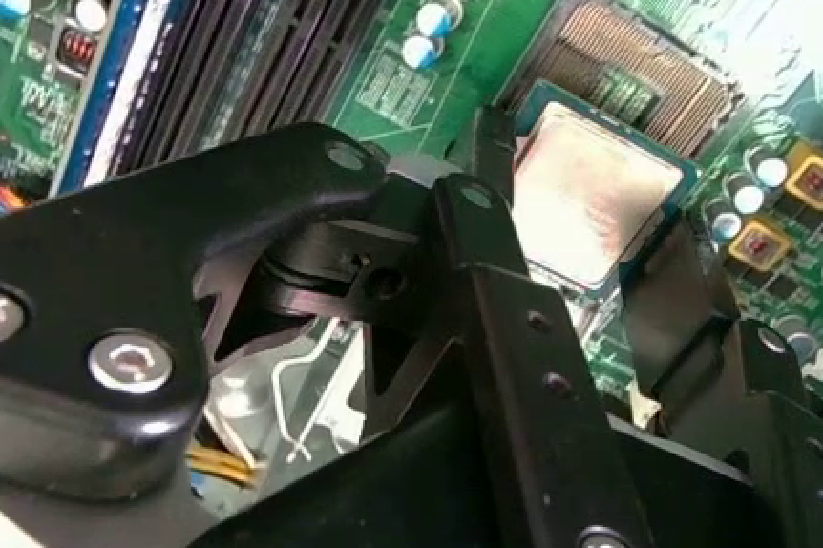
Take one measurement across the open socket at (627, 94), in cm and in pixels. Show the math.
Physical size ~ 4.4 cm
Endpoints: (535, 35), (707, 145)
Apparent size = sqrt((707 - 535)**2 + (145 - 35)**2) = 204 px
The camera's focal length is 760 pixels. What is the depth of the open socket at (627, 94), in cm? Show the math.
Distance = focal length * physical size / apparent size = 760 * 4.4 / 204 = 16.4 cm
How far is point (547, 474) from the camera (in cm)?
6.8
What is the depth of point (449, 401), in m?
0.081
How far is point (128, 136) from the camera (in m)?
0.155
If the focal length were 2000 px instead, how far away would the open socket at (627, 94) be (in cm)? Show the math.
Distance = focal length * physical size / apparent size = 2000 * 4.4 / 204 = 43.1 cm
